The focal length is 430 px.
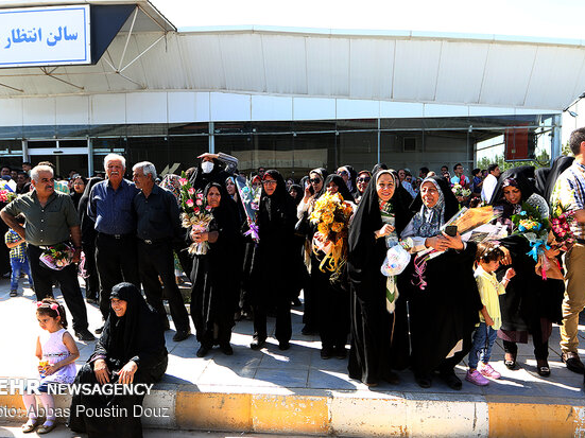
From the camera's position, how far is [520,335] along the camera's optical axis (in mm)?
3983

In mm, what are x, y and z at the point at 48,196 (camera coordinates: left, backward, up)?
(2623, -4570, 240)

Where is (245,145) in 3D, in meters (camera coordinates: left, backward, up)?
(1.55, -14.20, 2.42)

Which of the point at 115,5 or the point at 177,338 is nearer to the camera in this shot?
the point at 177,338

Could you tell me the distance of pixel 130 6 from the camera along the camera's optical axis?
1140 centimetres

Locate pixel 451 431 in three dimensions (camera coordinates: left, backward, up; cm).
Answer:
(-121, -330, -161)

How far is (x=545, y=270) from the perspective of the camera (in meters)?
3.83

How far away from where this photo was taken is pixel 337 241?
3978mm

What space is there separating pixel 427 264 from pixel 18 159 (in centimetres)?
1658

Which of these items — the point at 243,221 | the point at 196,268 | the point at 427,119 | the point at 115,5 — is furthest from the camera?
the point at 427,119

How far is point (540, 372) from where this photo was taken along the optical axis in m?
3.84

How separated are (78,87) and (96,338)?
12.6 m

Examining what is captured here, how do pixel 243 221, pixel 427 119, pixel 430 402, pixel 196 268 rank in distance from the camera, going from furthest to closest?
pixel 427 119, pixel 243 221, pixel 196 268, pixel 430 402

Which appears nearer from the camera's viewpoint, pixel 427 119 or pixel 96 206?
pixel 96 206

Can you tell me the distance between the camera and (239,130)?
46.3 feet

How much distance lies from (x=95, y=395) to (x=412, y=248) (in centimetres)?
267

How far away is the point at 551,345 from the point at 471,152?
9898 mm

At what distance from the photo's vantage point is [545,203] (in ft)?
12.8

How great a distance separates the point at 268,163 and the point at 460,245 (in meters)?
11.4

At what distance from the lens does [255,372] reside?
3906 mm

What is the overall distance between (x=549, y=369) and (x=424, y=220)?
1802 mm

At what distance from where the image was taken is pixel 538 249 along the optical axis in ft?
12.4

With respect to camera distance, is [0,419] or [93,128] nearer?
[0,419]
